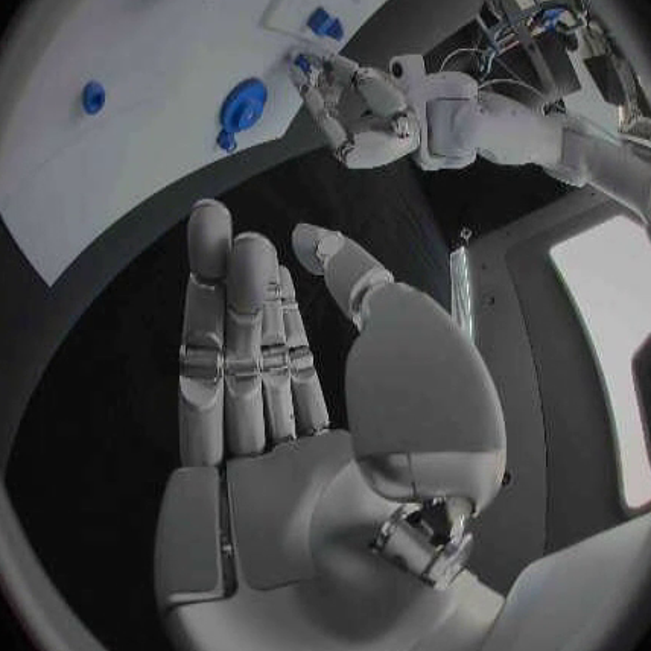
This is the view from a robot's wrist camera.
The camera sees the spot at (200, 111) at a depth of 134 millimetres.
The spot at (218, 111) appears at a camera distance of 154 millimetres.
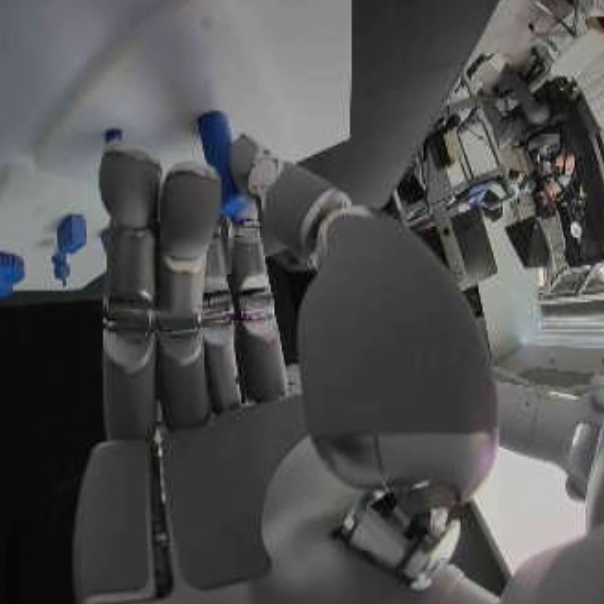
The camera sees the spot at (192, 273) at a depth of 76 millimetres.
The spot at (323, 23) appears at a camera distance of 83 millimetres.
